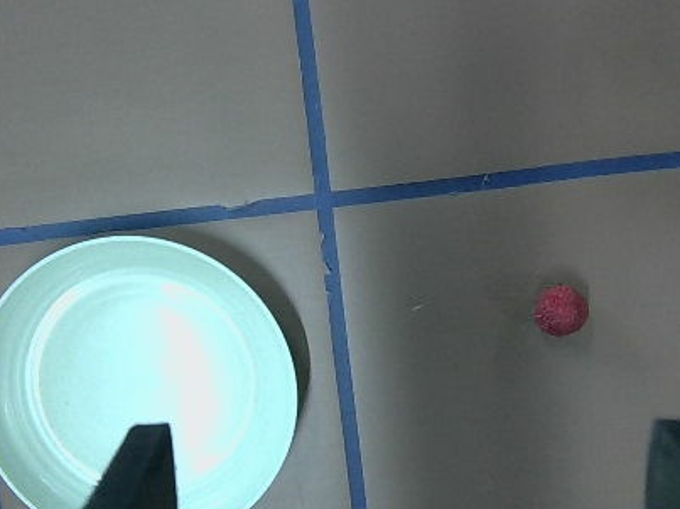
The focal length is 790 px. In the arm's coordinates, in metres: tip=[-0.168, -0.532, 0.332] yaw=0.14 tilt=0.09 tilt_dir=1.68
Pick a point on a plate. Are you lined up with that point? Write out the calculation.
Plate: at (135, 386)
Where the gripper would land: (382, 250)
Offset right in the image ≈ -0.155 m
Offset up in the image ≈ -0.085 m
Image right, in the arm's axes = (cos(yaw), sin(yaw)) = (cos(0.14), sin(0.14)) = (0.990, 0.140)
Image up, in the arm's axes = (-sin(yaw), cos(yaw)) = (-0.140, 0.990)
Move = offset right × image right + offset up × image up = -0.155 × (0.990, 0.140) + (-0.085) × (-0.140, 0.990) = (-0.142, -0.106) m
Goal = tip + move = (-0.168, -0.532) + (-0.142, -0.106) = (-0.310, -0.638) m
Length of the move = √((-0.142)² + (-0.106)²) = 0.177 m
Lined up (within 0.02 m)? 0.177 ≥ 0.02, so no
